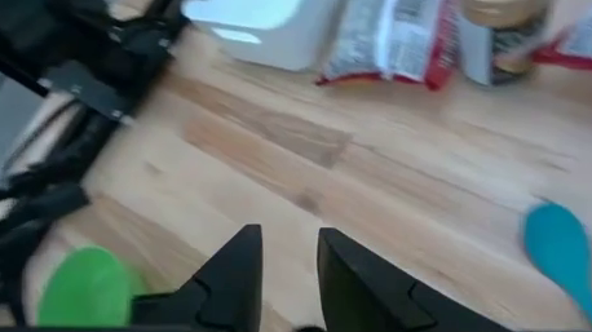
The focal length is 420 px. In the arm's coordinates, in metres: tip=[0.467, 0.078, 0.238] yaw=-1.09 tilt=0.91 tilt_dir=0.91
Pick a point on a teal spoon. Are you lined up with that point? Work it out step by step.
Teal spoon: pixel (562, 248)
Going straight down, the gripper lands at: (430, 326)
Offset right in the image ≈ 0.092 m
Offset up in the image ≈ 0.043 m
Image right, in the arm's axes = (cos(yaw), sin(yaw)) = (cos(-1.09), sin(-1.09)) = (0.462, -0.887)
Image up, in the arm's axes = (-sin(yaw), cos(yaw)) = (0.887, 0.462)
Move = offset right * image right + offset up * image up = 0.092 * (0.462, -0.887) + 0.043 * (0.887, 0.462) = (0.081, -0.062) m
Goal = tip + move = (0.467, 0.078) + (0.081, -0.062) = (0.548, 0.016) m
Length of the move = sqrt(0.081^2 + (-0.062)^2) = 0.102 m
Lined up (within 0.02 m)? 0.102 >= 0.02, so no
